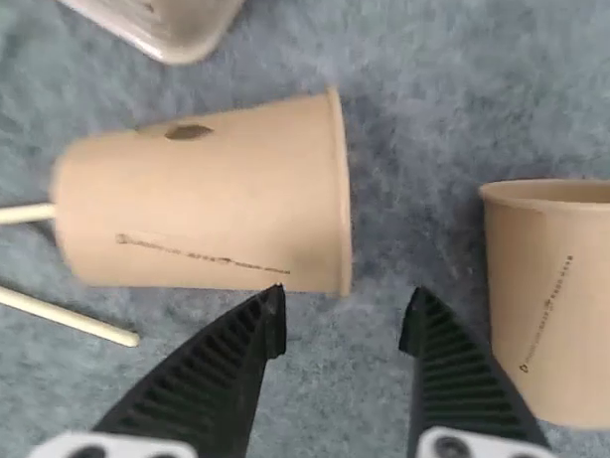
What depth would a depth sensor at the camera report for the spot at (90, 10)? 168 mm
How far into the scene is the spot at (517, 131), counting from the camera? 206 mm
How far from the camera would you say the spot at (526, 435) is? 80 mm
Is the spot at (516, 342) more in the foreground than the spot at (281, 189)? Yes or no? No
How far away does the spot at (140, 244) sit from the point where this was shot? 137 mm
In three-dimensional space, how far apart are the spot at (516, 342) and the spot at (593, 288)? 38 mm
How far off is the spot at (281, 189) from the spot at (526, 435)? 82 mm
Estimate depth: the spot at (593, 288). 149 mm
